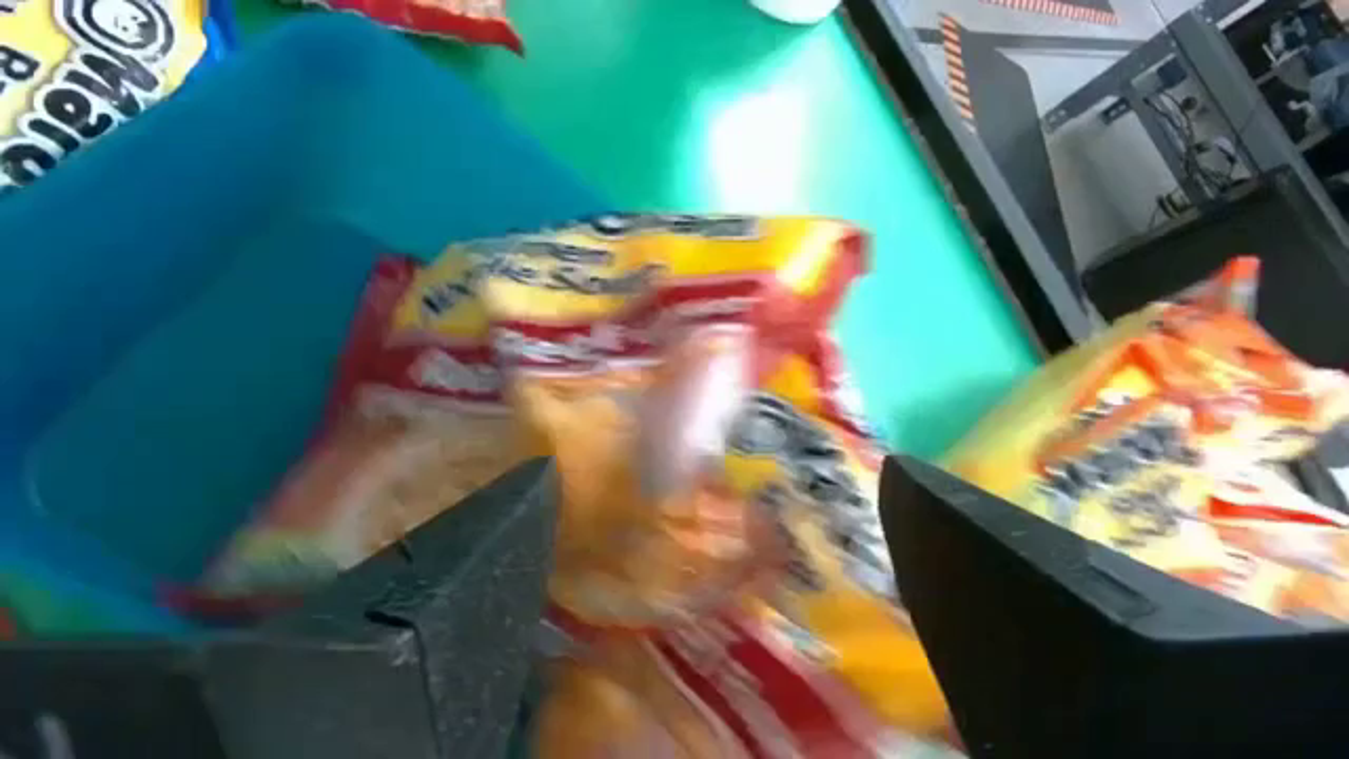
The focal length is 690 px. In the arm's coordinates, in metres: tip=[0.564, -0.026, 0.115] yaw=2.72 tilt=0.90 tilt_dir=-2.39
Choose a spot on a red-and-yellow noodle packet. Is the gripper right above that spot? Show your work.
Red-and-yellow noodle packet: at (635, 452)
Where the gripper would land: (690, 513)
Gap right in the image ≈ -0.012 m
Gap up in the image ≈ 0.009 m
Image right, in the arm's axes = (cos(yaw), sin(yaw)) = (cos(2.72), sin(2.72)) = (-0.912, 0.409)
Image up, in the arm's axes = (-sin(yaw), cos(yaw)) = (-0.409, -0.912)
Move = gap right · image right + gap up · image up = -0.012 · (-0.912, 0.409) + 0.009 · (-0.409, -0.912) = (0.007, -0.013) m
Goal = tip + move = (0.564, -0.026) + (0.007, -0.013) = (0.571, -0.039) m
Length of the move = √(0.007² + (-0.013)²) = 0.015 m
Lined up (within 0.02 m)? 0.015 < 0.02, so yes
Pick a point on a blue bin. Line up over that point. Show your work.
Blue bin: at (192, 401)
Where the gripper would land: (690, 513)
Gap right in the image ≈ -0.094 m
Gap up in the image ≈ 0.036 m
Image right, in the arm's axes = (cos(yaw), sin(yaw)) = (cos(2.72), sin(2.72)) = (-0.912, 0.409)
Image up, in the arm's axes = (-sin(yaw), cos(yaw)) = (-0.409, -0.912)
Move = gap right · image right + gap up · image up = -0.094 · (-0.912, 0.409) + 0.036 · (-0.409, -0.912) = (0.071, -0.071) m
Goal = tip + move = (0.564, -0.026) + (0.071, -0.071) = (0.635, -0.097) m
Length of the move = √(0.071² + (-0.071)²) = 0.100 m
Lined up before the move (within 0.02 m)? 0.100 ≥ 0.02, so no
